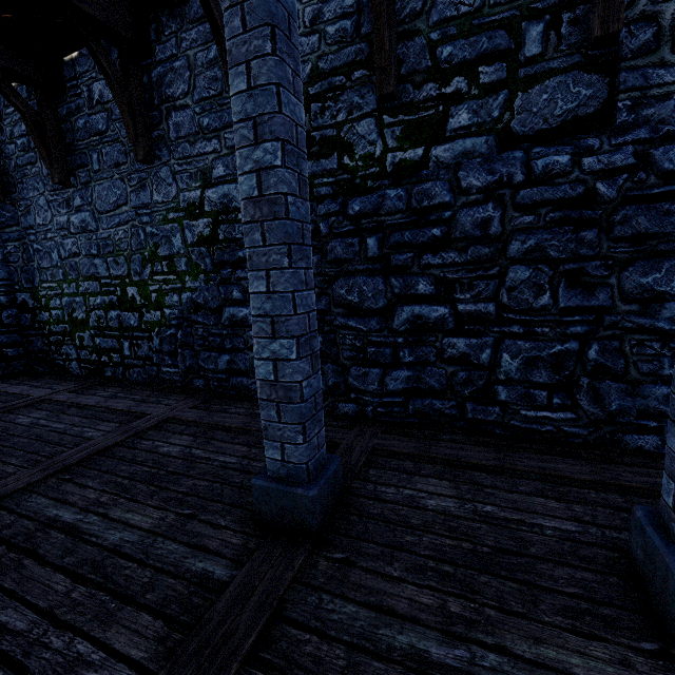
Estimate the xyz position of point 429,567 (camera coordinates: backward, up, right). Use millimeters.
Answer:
(-2141, -1462, 585)

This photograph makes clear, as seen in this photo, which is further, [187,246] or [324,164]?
[187,246]

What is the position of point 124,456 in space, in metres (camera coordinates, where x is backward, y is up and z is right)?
(-3.80, -1.34, -2.39)

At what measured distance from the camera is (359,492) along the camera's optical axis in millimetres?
2934

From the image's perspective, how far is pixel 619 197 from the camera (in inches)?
122

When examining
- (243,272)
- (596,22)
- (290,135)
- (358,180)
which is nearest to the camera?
(290,135)

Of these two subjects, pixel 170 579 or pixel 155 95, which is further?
pixel 155 95

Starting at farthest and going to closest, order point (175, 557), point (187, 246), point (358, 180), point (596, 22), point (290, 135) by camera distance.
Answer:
point (187, 246) > point (358, 180) > point (596, 22) > point (175, 557) > point (290, 135)

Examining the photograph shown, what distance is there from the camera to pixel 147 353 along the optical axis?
663 centimetres

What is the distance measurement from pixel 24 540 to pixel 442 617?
3056 mm

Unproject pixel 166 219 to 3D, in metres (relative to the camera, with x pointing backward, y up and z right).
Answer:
(-5.82, 2.03, -2.96)

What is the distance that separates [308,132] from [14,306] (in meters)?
8.00

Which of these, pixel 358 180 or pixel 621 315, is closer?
pixel 621 315

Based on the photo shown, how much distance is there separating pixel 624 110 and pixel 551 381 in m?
2.70

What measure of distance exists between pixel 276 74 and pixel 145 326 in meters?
5.78

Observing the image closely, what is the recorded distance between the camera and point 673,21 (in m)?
3.01

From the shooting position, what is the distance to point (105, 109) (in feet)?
19.3

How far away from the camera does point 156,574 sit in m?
2.21

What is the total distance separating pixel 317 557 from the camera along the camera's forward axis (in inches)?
89.4

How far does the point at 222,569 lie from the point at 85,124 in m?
7.67

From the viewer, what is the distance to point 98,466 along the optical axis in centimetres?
361

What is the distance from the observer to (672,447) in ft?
5.81

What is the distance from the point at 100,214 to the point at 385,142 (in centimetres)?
555
